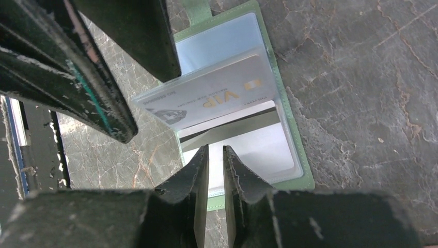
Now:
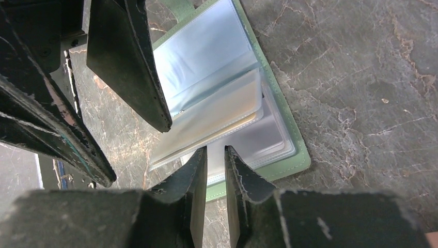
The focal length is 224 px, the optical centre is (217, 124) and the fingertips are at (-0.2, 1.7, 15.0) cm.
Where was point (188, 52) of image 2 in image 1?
[203, 60]
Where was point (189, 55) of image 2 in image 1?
[203, 63]
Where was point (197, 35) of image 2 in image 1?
[215, 45]
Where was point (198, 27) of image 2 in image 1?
[215, 36]
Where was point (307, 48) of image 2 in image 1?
[322, 82]
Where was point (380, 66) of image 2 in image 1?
[381, 111]
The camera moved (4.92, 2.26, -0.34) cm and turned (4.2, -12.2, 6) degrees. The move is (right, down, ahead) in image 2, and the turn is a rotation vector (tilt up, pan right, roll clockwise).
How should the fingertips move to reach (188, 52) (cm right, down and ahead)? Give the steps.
In image 1: (203, 60)
Lens distortion: small
Without the rotation = (203, 60) rotated by (-4.2, 12.2, -6) degrees = (245, 76)
Parallax in x = 245 - 188 = 57 px
Pixels from centre = 245 - 217 = 28 px
Depth = (focal length · move right - pixels from centre · move ahead) / parallax = (224 · 4.92 - 28 · (-0.34)) / 57 = (1102.08 - (-9.52)) / 57 = 1111.6 / 57 = 19.5 cm
Right of the camera = (x - centre x) · depth / focal length = (188 - 217) · 19.5 / 224 = -2.5 cm
Down from the camera = (y - centre y) · depth / focal length = (52 - 124) · 19.5 / 224 = -6.3 cm
From the fingertips = (right, down, depth) - fingertips = (-2.5, -6.3, 19.5) - (-0.2, 1.7, 15.0) = (-2.3, -8.0, 4.5) cm
Would the fingertips close on that exact spot? no
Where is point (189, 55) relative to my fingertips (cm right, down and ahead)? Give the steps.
In image 1: (203, 63)
Lens distortion: small
Without the rotation = (203, 63) rotated by (-4.2, 12.2, -6) degrees = (245, 79)
Parallax in x = 245 - 189 = 56 px
Pixels from centre = 245 - 217 = 28 px
Depth = (focal length · move right - pixels from centre · move ahead) / parallax = (224 · 4.92 - 28 · (-0.34)) / 56 = (1102.08 - (-9.52)) / 56 = 1111.6 / 56 = 19.8 cm
Right of the camera = (x - centre x) · depth / focal length = (189 - 217) · 19.8 / 224 = -2.5 cm
Down from the camera = (y - centre y) · depth / focal length = (55 - 124) · 19.8 / 224 = -6.1 cm
From the fingertips = (right, down, depth) - fingertips = (-2.5, -6.1, 19.8) - (-0.2, 1.7, 15.0) = (-2.3, -7.8, 4.8) cm
Would the fingertips close on that exact spot? no
